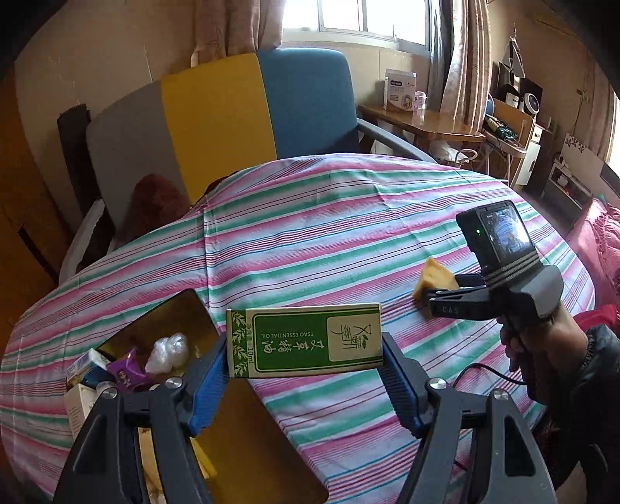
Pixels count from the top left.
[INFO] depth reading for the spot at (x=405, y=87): 847 mm
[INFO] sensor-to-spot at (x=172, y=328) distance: 287 mm
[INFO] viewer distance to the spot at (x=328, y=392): 234 mm
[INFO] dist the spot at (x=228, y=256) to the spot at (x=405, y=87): 1177 mm
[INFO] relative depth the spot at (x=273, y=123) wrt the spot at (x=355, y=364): 674 mm
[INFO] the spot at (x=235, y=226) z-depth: 421 mm
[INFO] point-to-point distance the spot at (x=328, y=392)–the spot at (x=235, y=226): 323 mm
